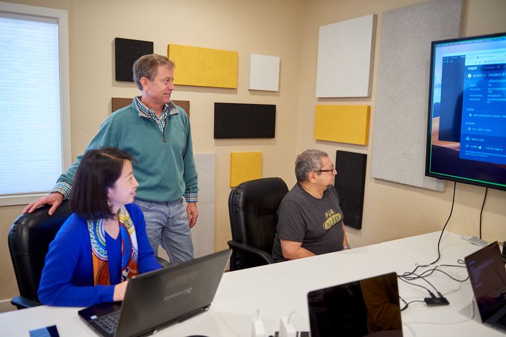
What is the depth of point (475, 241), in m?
2.330
